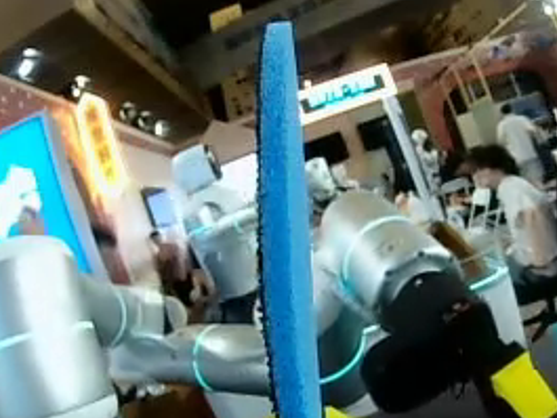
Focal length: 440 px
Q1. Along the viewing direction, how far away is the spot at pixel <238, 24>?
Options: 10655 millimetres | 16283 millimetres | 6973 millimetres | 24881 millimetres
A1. 6973 millimetres

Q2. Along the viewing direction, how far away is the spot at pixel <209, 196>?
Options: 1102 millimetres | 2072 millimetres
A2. 2072 millimetres

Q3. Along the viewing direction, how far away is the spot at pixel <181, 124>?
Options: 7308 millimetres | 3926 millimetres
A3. 7308 millimetres

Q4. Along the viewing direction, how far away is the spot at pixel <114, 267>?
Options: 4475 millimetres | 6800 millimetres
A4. 4475 millimetres

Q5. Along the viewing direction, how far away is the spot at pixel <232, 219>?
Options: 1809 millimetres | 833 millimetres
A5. 1809 millimetres

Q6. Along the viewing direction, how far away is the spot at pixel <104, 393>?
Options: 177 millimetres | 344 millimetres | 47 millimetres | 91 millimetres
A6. 344 millimetres

